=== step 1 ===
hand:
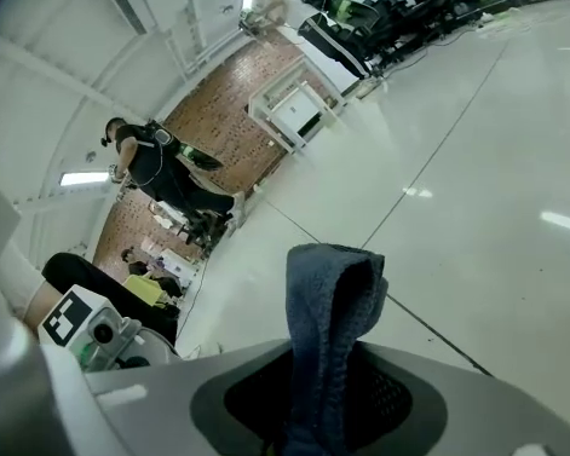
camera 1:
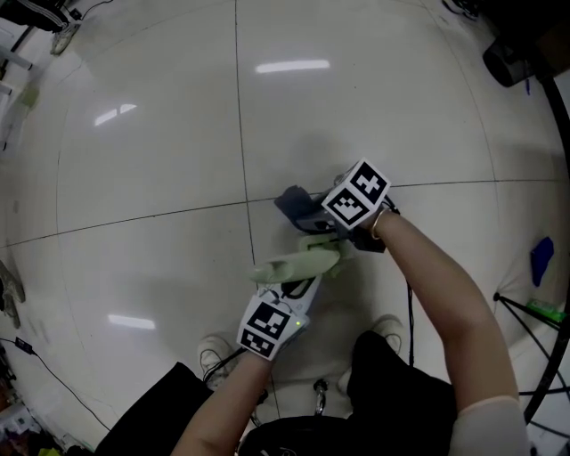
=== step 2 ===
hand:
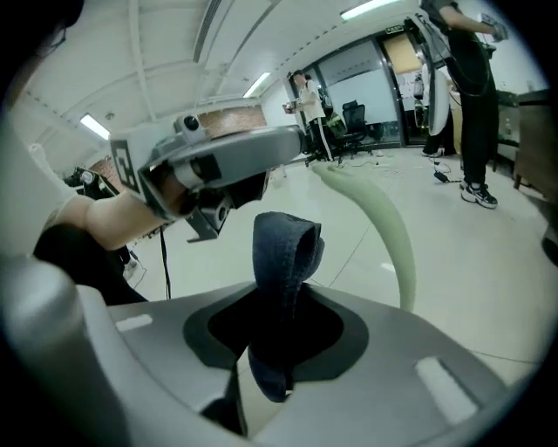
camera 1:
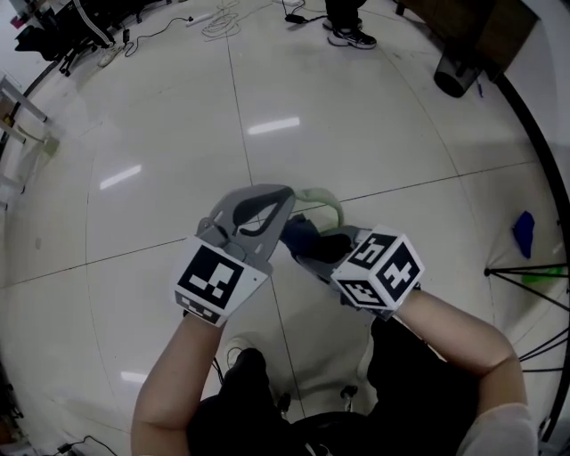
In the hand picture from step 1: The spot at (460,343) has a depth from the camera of 74mm.
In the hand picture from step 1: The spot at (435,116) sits 273mm from the camera.
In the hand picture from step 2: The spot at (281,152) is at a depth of 87mm.
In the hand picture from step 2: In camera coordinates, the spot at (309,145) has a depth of 2615mm.
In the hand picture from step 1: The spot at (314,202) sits 490mm from the camera.
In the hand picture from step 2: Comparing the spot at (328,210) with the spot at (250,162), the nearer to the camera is the spot at (250,162).
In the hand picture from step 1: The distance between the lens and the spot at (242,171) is 3864mm.
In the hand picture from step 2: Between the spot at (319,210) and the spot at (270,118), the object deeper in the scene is the spot at (270,118).
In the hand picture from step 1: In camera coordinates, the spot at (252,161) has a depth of 3865mm.
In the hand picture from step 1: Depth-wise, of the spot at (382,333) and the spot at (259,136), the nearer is the spot at (382,333).
